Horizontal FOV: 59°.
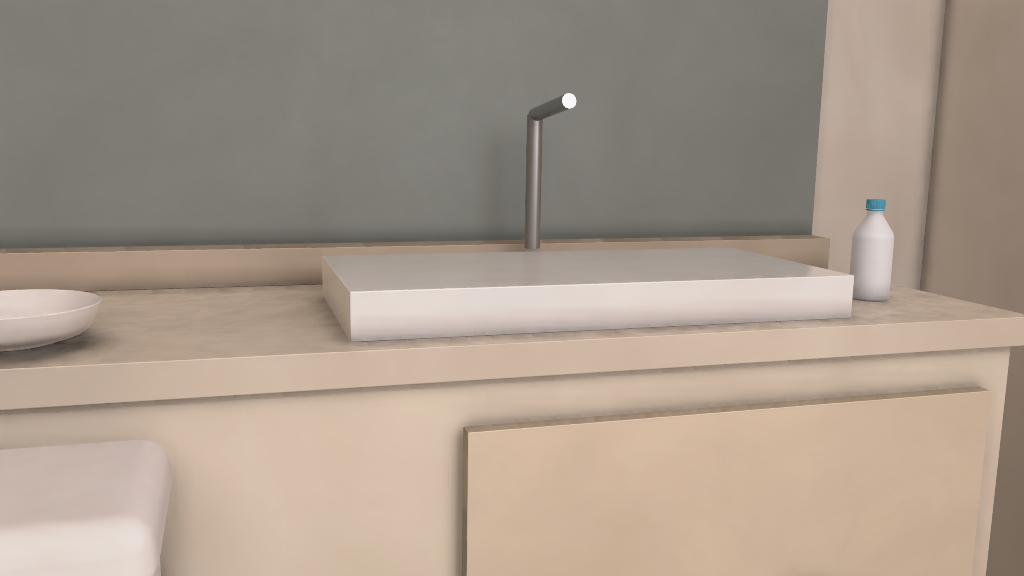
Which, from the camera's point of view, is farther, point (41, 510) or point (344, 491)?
point (344, 491)

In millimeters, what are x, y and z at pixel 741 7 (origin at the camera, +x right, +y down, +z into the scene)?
(489, -597, 1943)

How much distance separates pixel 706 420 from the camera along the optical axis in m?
1.351

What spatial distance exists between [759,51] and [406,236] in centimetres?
86.5

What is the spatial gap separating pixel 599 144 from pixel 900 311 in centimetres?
68.4

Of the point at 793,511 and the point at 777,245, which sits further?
the point at 777,245

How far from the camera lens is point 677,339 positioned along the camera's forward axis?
132.4cm

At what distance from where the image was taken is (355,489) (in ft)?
4.059

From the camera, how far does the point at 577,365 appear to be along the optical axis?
128.3cm

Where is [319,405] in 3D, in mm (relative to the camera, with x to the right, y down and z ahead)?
(-254, 155, 1204)

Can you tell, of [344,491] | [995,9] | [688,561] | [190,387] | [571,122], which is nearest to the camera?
[190,387]

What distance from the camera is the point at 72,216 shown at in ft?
5.333

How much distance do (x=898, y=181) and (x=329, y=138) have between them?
1348 millimetres

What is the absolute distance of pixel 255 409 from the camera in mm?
1180

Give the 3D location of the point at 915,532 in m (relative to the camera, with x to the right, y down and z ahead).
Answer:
(0.665, 0.403, 1.504)

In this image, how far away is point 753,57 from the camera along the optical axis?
1970mm

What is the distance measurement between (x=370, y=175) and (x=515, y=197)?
29.9cm

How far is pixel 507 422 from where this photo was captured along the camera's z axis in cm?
128.7

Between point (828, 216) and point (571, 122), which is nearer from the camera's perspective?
point (571, 122)

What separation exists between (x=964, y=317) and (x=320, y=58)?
1.217 metres

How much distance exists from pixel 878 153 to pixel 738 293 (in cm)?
97.1

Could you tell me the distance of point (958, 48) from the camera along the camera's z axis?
2107 mm

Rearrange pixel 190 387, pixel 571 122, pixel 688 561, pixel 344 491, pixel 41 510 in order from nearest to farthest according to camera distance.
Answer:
pixel 41 510 → pixel 190 387 → pixel 344 491 → pixel 688 561 → pixel 571 122
